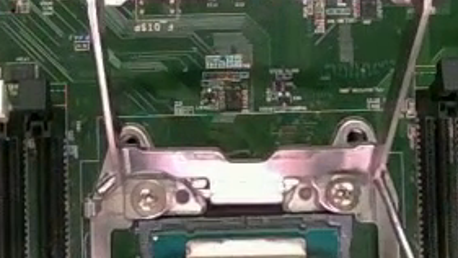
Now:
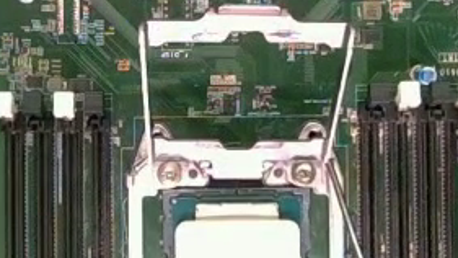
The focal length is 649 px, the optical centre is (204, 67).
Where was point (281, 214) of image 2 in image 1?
[309, 254]
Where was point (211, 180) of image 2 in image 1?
[208, 205]
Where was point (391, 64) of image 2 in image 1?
out of view
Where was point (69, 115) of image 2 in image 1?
out of view
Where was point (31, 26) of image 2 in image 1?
out of view
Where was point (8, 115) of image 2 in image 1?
out of view
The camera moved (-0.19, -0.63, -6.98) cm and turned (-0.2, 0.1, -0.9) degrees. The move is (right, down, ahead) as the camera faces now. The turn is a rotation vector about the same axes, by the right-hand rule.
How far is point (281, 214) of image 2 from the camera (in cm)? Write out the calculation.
Match in image 1: (309, 254)
Lens distortion: small
With the camera's turn undone = (309, 254) rotated by (0.2, -0.1, 0.9) degrees = (305, 253)
Disparity in y = 253 - 214 = 39 px
Pixels from centre = 253 - 67 = 186 px
Depth = (focal length × move down - pixels from centre × move ahead) / disparity = (649 × (-0.63) - 186 × (-6.98)) / 39 = (-408.87 - (-1298.28)) / 39 = 889.41 / 39 = 22.8 cm
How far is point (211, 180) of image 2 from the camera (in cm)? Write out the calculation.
Match in image 1: (208, 205)
Lens distortion: small
With the camera's turn undone = (208, 205) rotated by (0.2, -0.1, 0.9) degrees = (205, 203)
Disparity in y = 203 - 180 = 23 px
Pixels from centre = 203 - 67 = 136 px
Depth = (focal length × move down - pixels from centre × move ahead) / disparity = (649 × (-0.63) - 136 × (-6.98)) / 23 = (-408.87 - (-949.28)) / 23 = 540.41 / 23 = 23.5 cm
